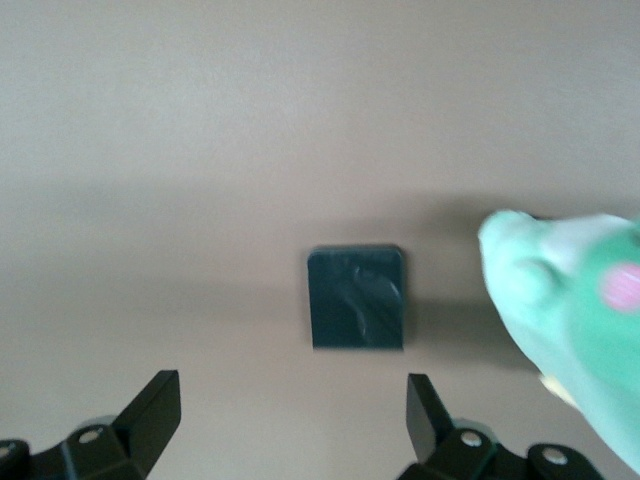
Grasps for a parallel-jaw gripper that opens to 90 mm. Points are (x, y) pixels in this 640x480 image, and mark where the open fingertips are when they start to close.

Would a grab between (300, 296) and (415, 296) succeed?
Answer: Yes

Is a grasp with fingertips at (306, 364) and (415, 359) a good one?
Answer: No

